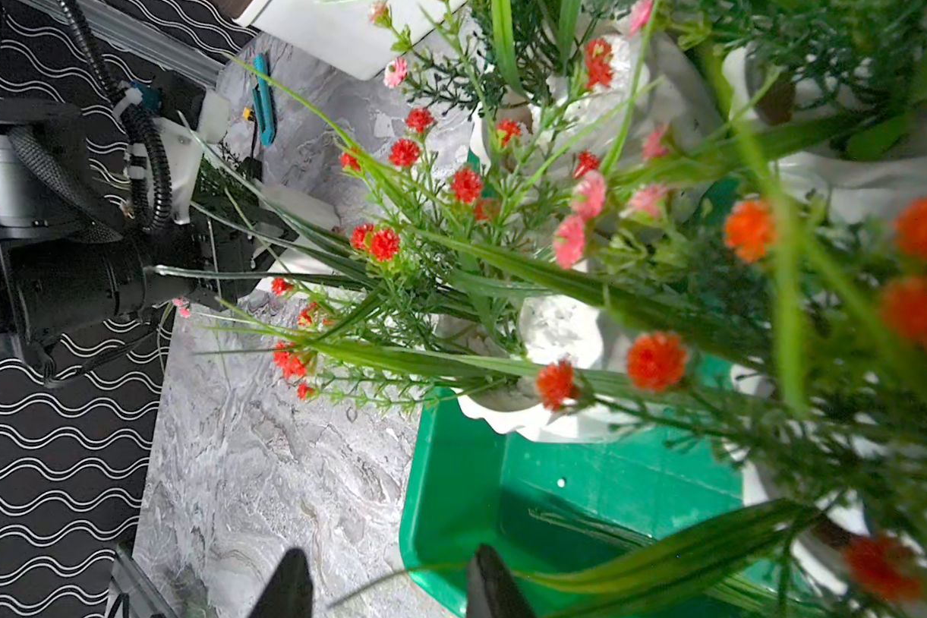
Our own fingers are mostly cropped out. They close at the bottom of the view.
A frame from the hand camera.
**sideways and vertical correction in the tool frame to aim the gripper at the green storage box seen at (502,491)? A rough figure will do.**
right 60 mm and down 138 mm

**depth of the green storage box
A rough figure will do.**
approximately 291 mm

